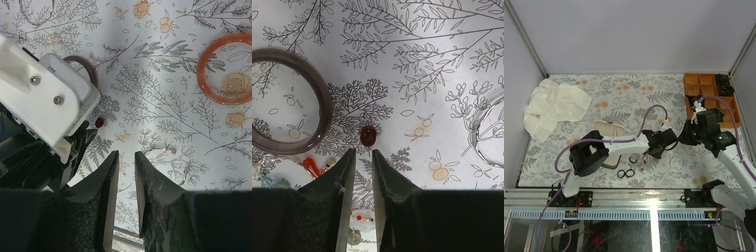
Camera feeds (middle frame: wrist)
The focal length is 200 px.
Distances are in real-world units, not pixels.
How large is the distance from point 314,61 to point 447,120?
0.338 ft

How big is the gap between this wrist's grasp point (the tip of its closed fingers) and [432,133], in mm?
56

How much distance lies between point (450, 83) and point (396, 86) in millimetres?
36

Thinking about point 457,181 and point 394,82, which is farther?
point 457,181

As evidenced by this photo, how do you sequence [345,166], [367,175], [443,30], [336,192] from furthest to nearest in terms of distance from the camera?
[367,175]
[443,30]
[345,166]
[336,192]

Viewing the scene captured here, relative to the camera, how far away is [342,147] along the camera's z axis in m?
0.160

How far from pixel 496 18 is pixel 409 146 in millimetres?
99

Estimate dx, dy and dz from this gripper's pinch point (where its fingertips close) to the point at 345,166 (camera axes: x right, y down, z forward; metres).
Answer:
(-0.005, 0.001, -0.042)

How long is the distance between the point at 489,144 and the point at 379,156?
8.9 centimetres

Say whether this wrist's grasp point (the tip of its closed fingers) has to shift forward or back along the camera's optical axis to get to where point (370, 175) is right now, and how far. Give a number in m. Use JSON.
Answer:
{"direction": "forward", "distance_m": 0.022}

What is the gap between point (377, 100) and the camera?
0.146 metres

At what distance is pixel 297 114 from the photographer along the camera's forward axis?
15.0cm

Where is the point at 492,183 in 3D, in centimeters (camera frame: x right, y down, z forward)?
(9.6, 4.8, 17.4)

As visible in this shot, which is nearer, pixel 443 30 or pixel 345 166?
pixel 345 166

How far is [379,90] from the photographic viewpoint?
0.469ft

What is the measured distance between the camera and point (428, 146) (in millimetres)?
160

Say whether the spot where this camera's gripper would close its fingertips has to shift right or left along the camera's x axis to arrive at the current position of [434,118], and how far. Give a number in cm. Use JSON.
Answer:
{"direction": "right", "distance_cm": 5.3}

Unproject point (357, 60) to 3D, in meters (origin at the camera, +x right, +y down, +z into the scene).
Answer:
(-0.014, -0.043, 0.135)

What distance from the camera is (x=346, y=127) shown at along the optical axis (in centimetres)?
15.4

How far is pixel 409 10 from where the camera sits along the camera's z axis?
4.90 inches

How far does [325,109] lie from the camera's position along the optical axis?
13.8 centimetres

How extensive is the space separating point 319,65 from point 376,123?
0.058 m

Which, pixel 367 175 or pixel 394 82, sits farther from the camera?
pixel 367 175

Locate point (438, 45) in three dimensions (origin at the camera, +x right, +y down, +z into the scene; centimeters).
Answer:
(3.8, -5.1, 13.2)

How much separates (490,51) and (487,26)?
0.015 meters

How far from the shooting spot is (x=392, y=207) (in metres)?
0.046

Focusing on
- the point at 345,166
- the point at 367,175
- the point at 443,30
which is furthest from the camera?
the point at 367,175
